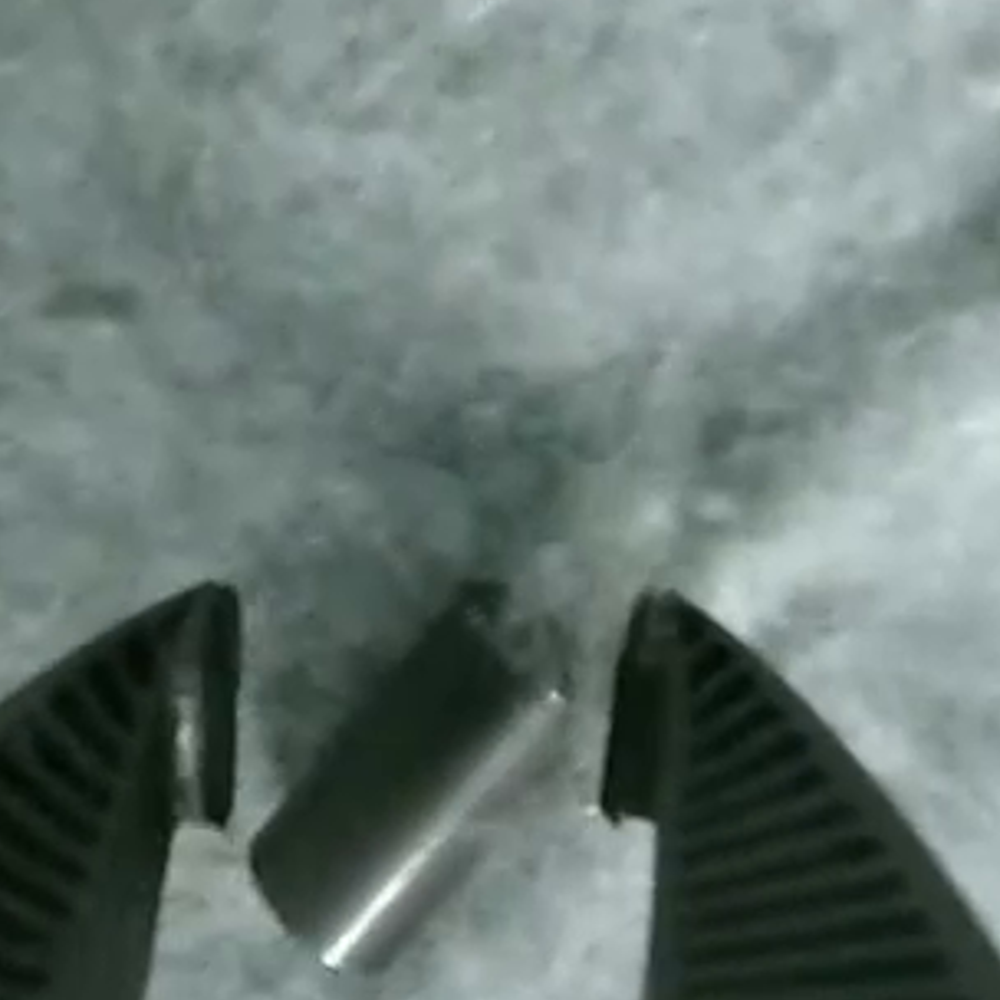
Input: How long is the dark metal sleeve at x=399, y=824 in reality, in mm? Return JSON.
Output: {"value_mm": 32}
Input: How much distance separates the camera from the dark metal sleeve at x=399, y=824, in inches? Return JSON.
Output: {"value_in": 5.1}
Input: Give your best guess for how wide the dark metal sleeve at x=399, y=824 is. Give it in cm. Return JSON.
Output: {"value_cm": 1.4}
